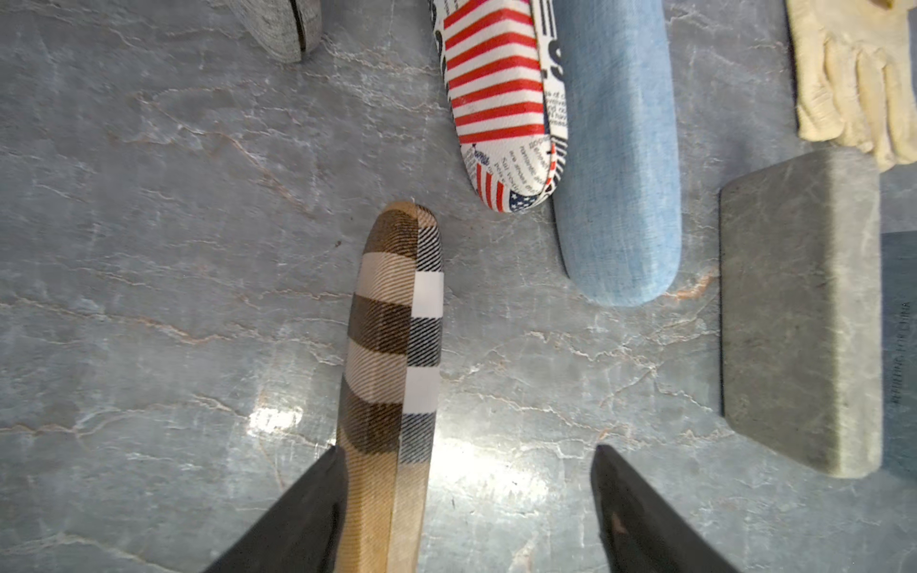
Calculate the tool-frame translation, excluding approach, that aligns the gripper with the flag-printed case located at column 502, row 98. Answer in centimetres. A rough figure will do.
right by 2 / up by 9
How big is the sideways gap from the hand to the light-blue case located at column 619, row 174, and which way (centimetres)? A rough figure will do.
right by 7
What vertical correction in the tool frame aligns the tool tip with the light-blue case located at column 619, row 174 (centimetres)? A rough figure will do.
up by 6
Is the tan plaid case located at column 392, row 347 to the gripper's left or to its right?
left
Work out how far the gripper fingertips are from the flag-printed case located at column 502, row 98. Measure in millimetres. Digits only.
127
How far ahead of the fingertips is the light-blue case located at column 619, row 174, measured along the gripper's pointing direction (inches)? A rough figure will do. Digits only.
3
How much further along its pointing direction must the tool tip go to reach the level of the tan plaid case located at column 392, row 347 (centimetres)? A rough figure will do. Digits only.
3
